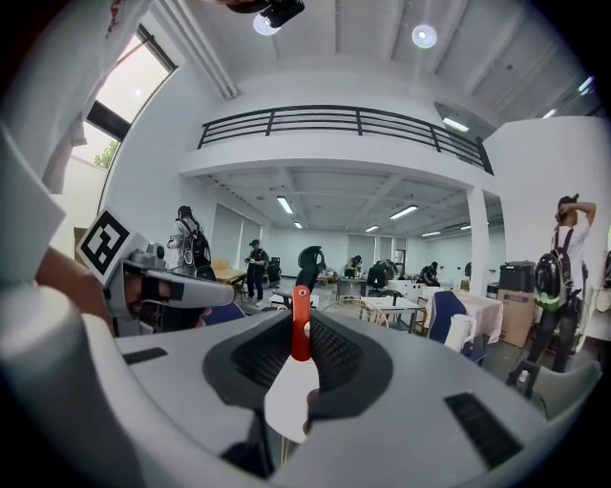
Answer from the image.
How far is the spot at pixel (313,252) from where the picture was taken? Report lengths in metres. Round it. 1.06
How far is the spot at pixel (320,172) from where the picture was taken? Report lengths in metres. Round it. 2.61
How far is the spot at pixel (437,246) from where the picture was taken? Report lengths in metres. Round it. 4.49
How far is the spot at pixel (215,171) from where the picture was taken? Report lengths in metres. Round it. 2.16
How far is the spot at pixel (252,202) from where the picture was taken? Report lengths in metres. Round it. 4.64
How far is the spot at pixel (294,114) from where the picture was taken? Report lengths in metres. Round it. 2.10
